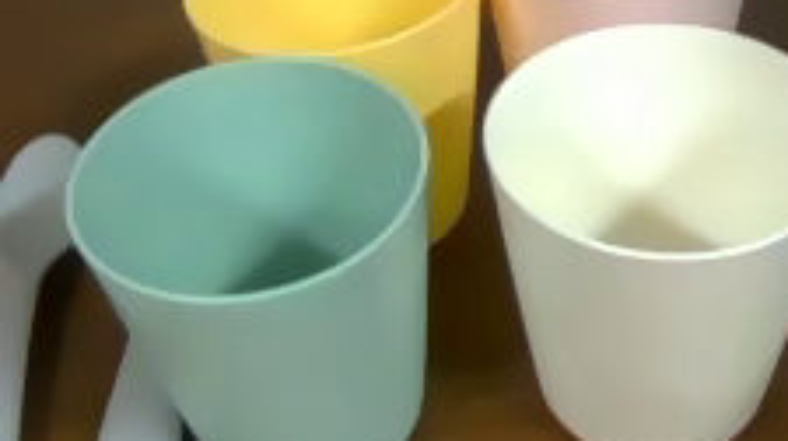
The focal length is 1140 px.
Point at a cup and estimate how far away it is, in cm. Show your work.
Position in the image: (663, 138)
Opposite edges: (564, 425), (708, 30)
Size in the image = sqrt((708 - 564)**2 + (425 - 30)**2) = 420 px
Real size ~ 9.9 cm
Distance from the camera = focal length * real size / size in the image = 1140 * 9.9 / 420 = 26.9 cm
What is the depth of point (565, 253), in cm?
22.1
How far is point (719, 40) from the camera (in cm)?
26.1
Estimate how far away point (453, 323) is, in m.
0.314
